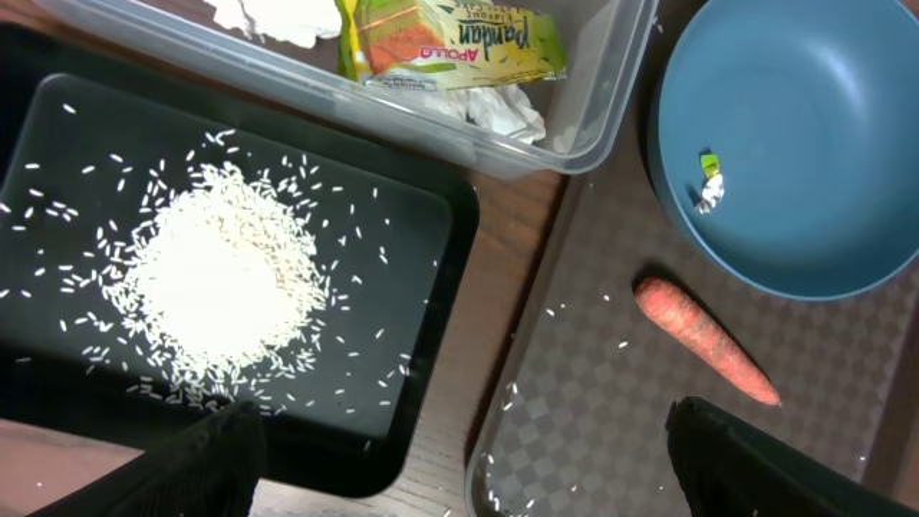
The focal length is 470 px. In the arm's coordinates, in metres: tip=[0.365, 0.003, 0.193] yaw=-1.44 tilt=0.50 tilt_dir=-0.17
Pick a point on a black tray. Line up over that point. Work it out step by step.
Black tray: pixel (145, 117)
Spot straight below the gripper: (410, 320)
Gap right in the image ≈ -0.156 m
Gap up in the image ≈ 0.119 m
Image right, in the arm's axes = (cos(yaw), sin(yaw)) = (cos(-1.44), sin(-1.44)) = (0.130, -0.991)
Image up, in the arm's axes = (-sin(yaw), cos(yaw)) = (0.991, 0.130)
Move = gap right * image right + gap up * image up = -0.156 * (0.130, -0.991) + 0.119 * (0.991, 0.130) = (0.098, 0.170) m
New position = tip + move = (0.365, 0.003) + (0.098, 0.170) = (0.463, 0.173) m
Distance to move = sqrt(0.098^2 + 0.170^2) = 0.196 m
Lined up before the move (within 0.02 m)? 0.196 >= 0.02, so no
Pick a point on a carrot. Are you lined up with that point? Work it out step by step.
Carrot: pixel (668, 306)
Spot straight below the gripper: (410, 320)
Gap right in the image ≈ 0.158 m
Gap up in the image ≈ 0.010 m
Image right, in the arm's axes = (cos(yaw), sin(yaw)) = (cos(-1.44), sin(-1.44)) = (0.130, -0.991)
Image up, in the arm's axes = (-sin(yaw), cos(yaw)) = (0.991, 0.130)
Move = gap right * image right + gap up * image up = 0.158 * (0.130, -0.991) + 0.010 * (0.991, 0.130) = (0.030, -0.155) m
New position = tip + move = (0.365, 0.003) + (0.030, -0.155) = (0.395, -0.152) m
Distance to move = sqrt(0.030^2 + (-0.155)^2) = 0.158 m
Lined up (within 0.02 m)? 0.158 >= 0.02, so no
